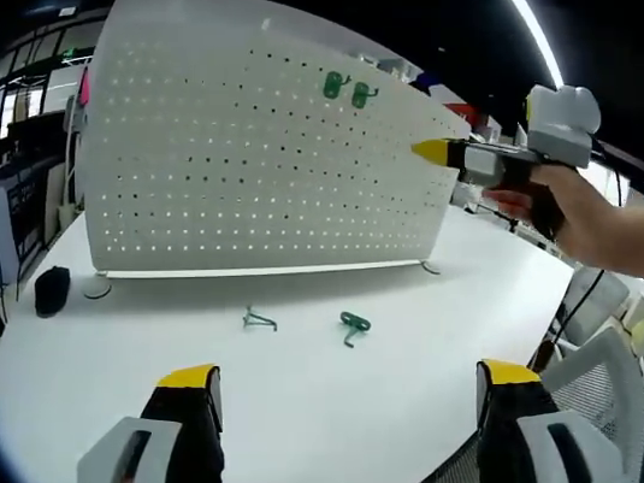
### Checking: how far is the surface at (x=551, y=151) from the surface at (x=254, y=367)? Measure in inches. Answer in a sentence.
They're about 13.9 in apart.

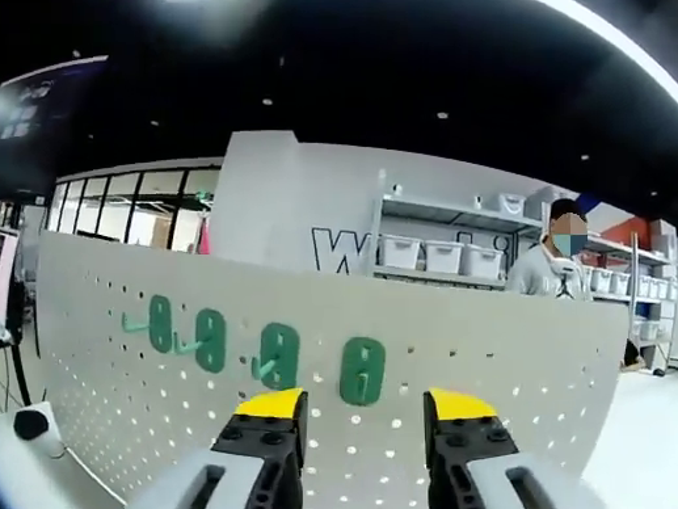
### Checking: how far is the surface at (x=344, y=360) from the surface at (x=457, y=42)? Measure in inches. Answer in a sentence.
They're about 87.4 in apart.

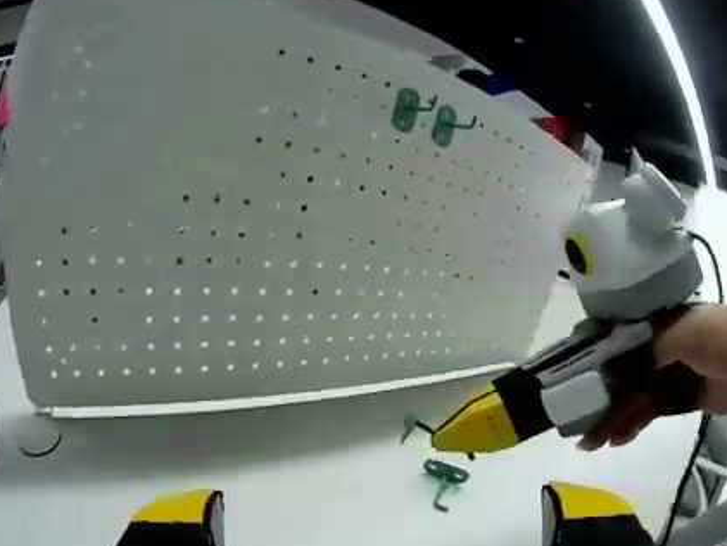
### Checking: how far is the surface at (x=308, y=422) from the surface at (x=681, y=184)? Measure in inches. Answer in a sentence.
They're about 232.7 in apart.

